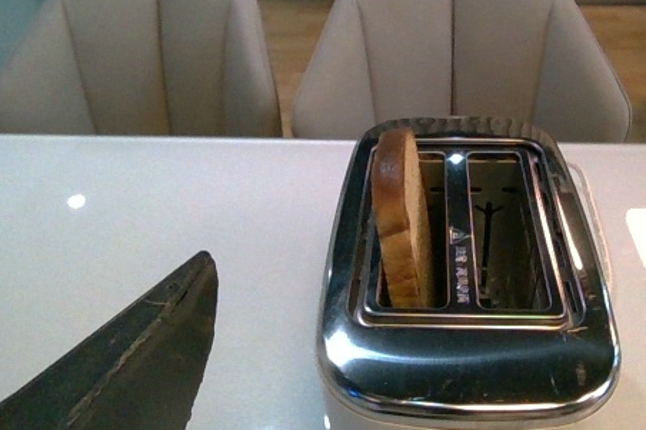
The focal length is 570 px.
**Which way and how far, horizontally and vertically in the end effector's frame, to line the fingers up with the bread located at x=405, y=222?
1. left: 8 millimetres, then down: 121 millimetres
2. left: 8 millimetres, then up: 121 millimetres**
1

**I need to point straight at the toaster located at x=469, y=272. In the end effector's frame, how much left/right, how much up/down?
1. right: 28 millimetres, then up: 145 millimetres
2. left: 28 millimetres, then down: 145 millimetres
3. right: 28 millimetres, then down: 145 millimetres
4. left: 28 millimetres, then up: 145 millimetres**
3

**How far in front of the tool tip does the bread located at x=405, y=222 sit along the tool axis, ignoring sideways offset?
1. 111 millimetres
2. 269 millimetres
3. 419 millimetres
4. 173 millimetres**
4

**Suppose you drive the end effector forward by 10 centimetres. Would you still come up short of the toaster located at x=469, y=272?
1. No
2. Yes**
2

